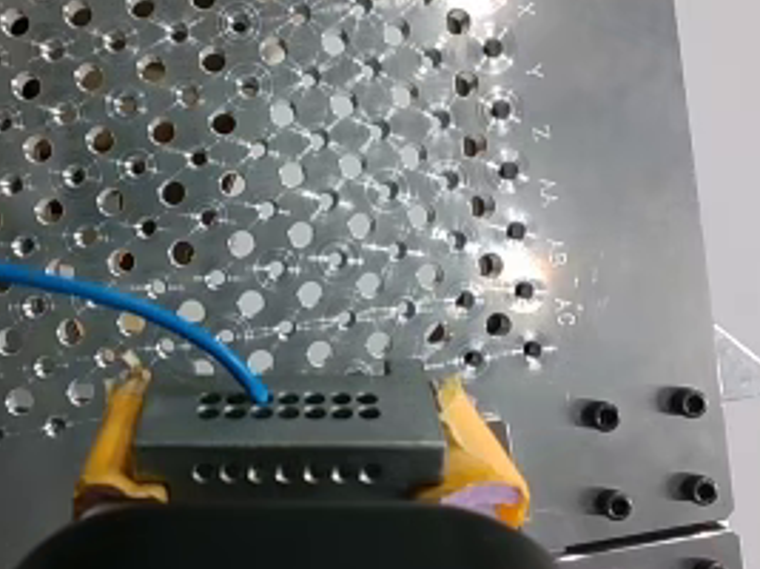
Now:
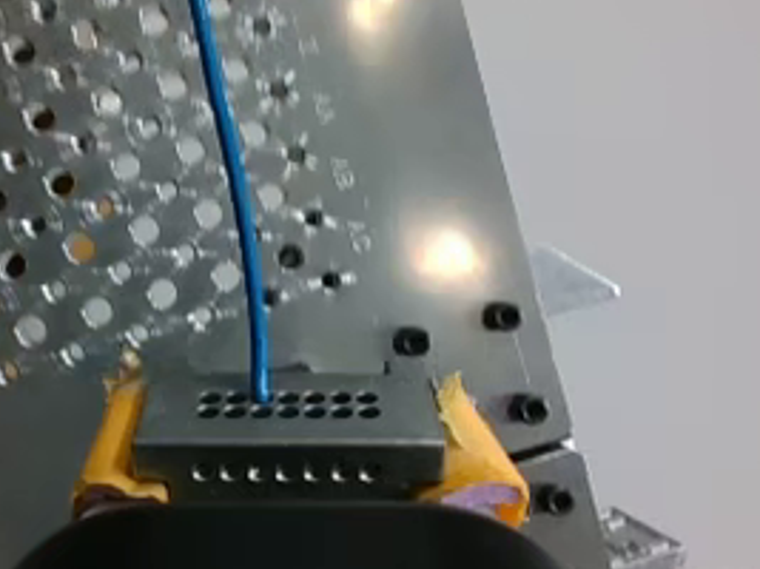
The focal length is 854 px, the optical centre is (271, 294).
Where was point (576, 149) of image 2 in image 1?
out of view
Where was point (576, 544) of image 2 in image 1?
out of view
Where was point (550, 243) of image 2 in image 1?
[734, 335]
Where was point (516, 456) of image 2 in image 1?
[678, 530]
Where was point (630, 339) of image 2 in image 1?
out of view
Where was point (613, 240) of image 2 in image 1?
out of view
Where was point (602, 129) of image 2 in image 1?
out of view
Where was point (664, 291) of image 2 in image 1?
out of view
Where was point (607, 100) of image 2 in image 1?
out of view
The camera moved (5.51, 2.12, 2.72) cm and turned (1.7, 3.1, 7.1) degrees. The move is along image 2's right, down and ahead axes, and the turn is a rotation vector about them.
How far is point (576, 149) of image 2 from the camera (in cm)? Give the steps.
In image 1: out of view, so can't triangulate
Estimated depth ≈ 28.2 cm
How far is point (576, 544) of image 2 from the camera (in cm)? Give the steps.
In image 1: out of view, so can't triangulate
Estimated depth ≈ 26.9 cm
